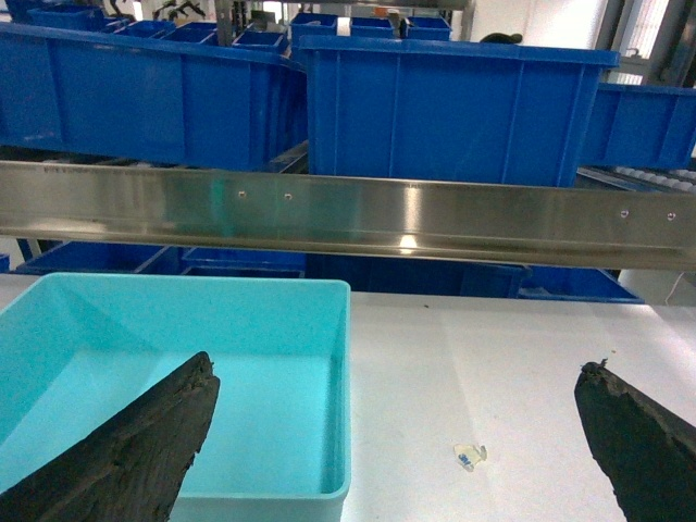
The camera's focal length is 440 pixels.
Estimate how far from the lens the blue bin @ column 411, row 109 is. Answer: 49.2 cm
Side offset from my fingertips to the blue bin @ column 411, row 109? Answer: 4.7 cm to the right
